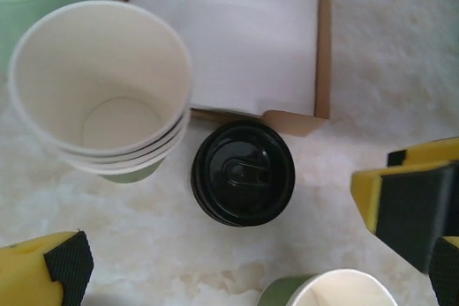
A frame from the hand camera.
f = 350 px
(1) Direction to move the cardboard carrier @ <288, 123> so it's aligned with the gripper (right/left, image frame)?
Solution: left
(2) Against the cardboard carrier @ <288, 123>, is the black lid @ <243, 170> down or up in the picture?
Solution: down
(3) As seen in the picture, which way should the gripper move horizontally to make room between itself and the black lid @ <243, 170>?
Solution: right
